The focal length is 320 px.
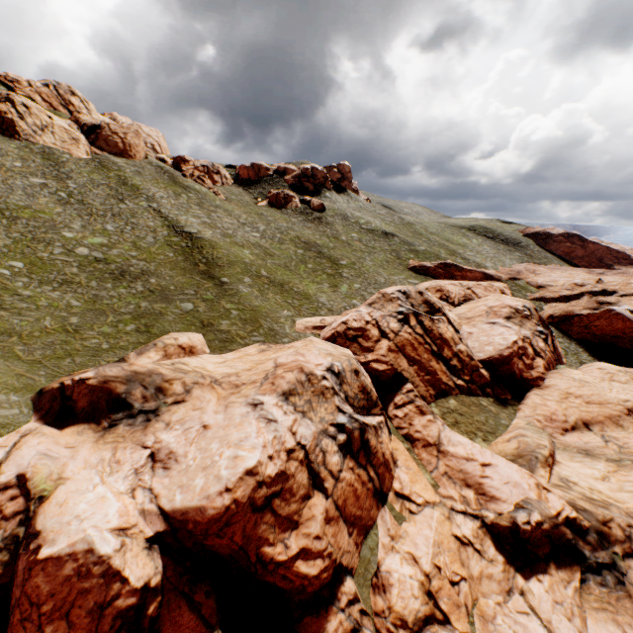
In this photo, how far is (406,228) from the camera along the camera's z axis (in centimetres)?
7438

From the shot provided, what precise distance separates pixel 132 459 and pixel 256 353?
1184cm

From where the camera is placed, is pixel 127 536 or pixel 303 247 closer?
pixel 127 536

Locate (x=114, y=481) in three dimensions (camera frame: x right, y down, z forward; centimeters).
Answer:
(-957, 779, 1498)

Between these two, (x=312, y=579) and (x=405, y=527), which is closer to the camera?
(x=312, y=579)

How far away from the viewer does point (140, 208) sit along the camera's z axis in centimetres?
4384

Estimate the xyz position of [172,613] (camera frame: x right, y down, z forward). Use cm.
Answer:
(-538, 1111, 1183)

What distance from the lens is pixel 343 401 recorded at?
19922 millimetres

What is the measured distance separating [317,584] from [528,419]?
77.5 ft

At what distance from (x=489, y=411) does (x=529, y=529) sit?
11995 mm

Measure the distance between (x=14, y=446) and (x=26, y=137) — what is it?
175 feet

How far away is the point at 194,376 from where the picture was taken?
70.1 feet

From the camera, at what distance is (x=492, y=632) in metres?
15.2

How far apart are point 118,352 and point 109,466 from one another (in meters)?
11.5

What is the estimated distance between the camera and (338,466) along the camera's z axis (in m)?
16.7

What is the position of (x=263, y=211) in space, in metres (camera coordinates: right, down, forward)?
(-10.43, -20.76, 62.38)

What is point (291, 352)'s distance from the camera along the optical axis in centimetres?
2283

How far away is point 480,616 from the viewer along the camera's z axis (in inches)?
623

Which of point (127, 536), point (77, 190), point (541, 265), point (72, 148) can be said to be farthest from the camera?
point (541, 265)

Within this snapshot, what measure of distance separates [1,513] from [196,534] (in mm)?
8221

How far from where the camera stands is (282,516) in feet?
47.7

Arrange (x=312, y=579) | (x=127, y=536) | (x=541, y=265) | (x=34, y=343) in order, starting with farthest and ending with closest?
(x=541, y=265) > (x=34, y=343) > (x=312, y=579) > (x=127, y=536)
